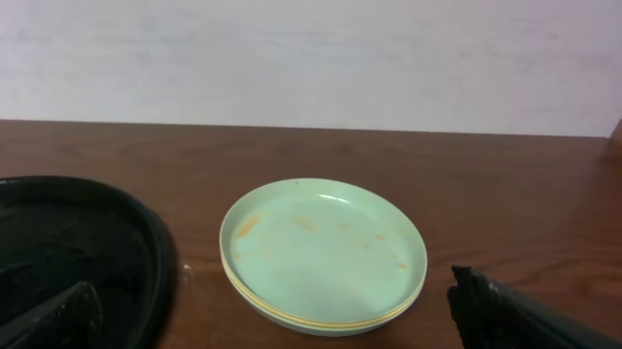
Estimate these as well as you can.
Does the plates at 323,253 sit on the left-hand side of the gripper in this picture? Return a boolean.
False
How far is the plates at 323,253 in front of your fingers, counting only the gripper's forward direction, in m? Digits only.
0.205
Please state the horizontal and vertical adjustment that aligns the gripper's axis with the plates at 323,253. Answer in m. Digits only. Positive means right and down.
[0.053, 0.137]
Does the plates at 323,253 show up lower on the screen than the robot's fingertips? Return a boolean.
False
